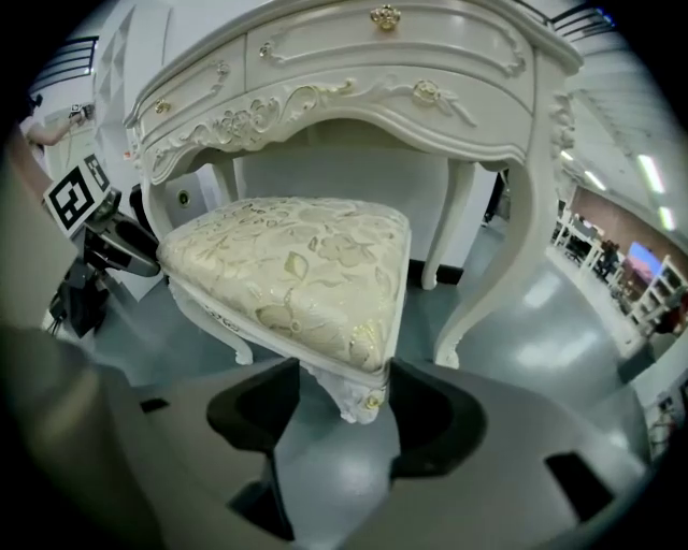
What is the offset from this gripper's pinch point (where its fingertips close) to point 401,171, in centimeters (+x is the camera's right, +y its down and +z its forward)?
(20.6, -42.8, 38.9)

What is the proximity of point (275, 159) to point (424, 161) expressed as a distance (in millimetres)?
561

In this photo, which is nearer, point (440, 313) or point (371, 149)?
point (371, 149)

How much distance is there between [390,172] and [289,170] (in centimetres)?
39.2

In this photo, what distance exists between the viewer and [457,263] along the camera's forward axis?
2.222ft

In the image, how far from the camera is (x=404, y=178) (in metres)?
0.509

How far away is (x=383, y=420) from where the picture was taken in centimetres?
32.7

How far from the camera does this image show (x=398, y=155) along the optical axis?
463mm

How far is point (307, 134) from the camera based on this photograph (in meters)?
0.359

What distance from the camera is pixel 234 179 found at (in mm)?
570

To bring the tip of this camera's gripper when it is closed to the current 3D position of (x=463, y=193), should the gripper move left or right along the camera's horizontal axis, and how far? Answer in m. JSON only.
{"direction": "right", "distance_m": 0.376}

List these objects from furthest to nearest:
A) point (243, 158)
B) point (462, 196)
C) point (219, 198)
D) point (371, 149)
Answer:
point (219, 198) → point (243, 158) → point (371, 149) → point (462, 196)

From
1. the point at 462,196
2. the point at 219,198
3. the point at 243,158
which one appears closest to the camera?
the point at 462,196

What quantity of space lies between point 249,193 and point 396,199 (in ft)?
2.147

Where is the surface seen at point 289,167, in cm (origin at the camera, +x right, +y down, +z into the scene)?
(-22.0, -43.9, 55.3)

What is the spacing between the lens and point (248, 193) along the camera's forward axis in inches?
25.67

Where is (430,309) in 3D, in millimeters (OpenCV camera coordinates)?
(348, 133, 610)

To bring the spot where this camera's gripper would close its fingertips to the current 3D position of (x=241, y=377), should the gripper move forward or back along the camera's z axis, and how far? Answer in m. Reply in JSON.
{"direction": "back", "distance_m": 0.050}

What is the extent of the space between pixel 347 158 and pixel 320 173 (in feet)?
0.385

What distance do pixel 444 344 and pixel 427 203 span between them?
19.32 inches

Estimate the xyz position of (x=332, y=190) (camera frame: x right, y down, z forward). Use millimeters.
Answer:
(-48, -341, 590)

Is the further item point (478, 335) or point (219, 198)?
point (219, 198)

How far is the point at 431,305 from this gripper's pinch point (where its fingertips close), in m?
0.641

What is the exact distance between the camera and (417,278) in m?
0.739

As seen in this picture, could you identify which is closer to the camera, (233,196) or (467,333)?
(467,333)

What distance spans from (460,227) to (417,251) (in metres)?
0.209

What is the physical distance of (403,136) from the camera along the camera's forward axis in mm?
146
